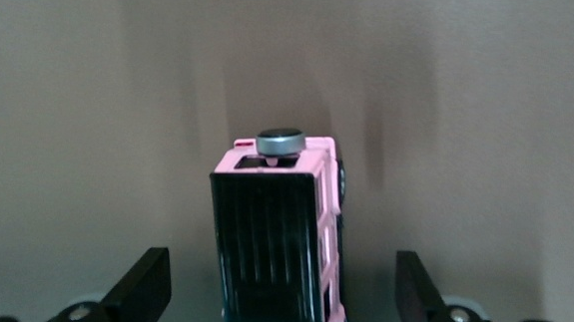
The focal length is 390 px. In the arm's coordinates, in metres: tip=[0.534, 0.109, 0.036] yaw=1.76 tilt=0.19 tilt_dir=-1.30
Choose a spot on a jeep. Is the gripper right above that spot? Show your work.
Jeep: at (279, 252)
Spot straight below the gripper: (286, 258)
Offset right in the picture ≈ 0.001 m
Offset up in the picture ≈ 0.012 m
Picture right, in the arm's axes = (cos(yaw), sin(yaw)) = (cos(1.76), sin(1.76)) = (-0.188, 0.982)
Picture up, in the arm's axes = (-sin(yaw), cos(yaw)) = (-0.982, -0.188)
Move = offset right × picture right + offset up × picture up = 0.001 × (-0.188, 0.982) + 0.012 × (-0.982, -0.188) = (-0.012, -0.001) m
Target = tip + move = (0.534, 0.109) + (-0.012, -0.001) = (0.522, 0.108) m
Distance to move = √((-0.012)² + (-0.001)²) = 0.012 m
Lined up (within 0.02 m)? 0.012 < 0.02, so yes
